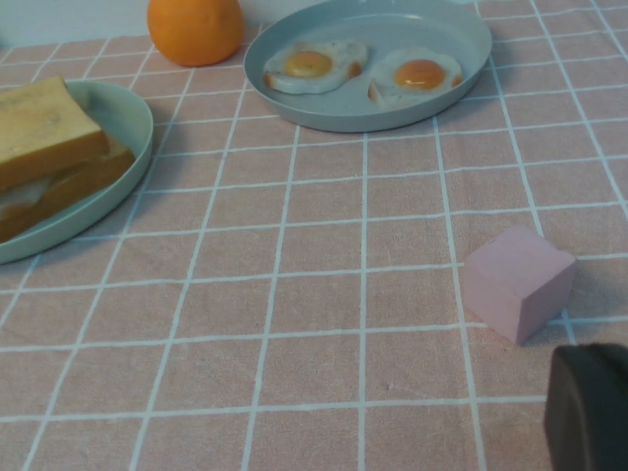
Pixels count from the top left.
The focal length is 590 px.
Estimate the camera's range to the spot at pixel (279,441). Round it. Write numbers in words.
twenty-five centimetres
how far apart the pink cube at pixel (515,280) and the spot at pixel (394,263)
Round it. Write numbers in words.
eight centimetres
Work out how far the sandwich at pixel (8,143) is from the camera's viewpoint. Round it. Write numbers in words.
thirty-seven centimetres
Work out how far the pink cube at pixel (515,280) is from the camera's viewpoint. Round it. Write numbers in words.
twenty-four centimetres
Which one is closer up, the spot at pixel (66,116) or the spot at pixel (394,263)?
the spot at pixel (394,263)
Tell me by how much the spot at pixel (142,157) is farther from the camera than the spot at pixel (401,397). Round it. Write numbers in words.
thirteen centimetres
